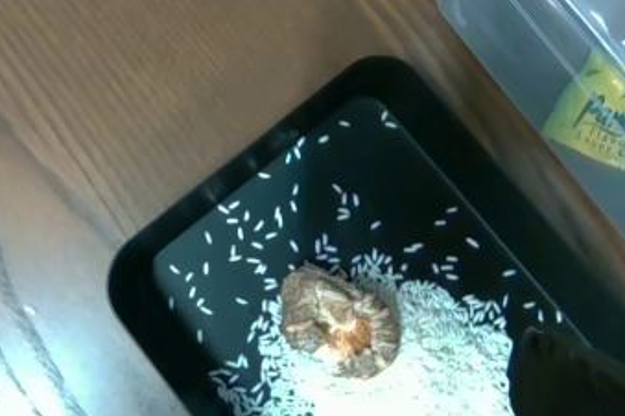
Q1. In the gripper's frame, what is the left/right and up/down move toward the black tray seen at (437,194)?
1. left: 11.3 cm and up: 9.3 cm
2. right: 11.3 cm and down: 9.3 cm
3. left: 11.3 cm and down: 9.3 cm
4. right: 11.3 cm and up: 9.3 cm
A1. 2

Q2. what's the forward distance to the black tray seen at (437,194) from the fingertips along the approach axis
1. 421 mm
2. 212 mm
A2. 2

